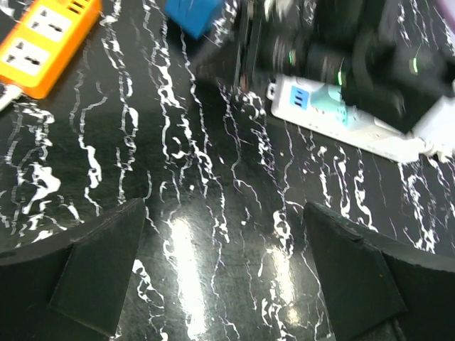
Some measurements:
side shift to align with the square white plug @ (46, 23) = Left: 21.0 cm
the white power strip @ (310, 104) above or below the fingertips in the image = Above
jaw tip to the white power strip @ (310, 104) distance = 34.1 cm
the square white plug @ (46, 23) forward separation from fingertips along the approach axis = 25.4 cm
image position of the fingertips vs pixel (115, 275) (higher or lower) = Higher
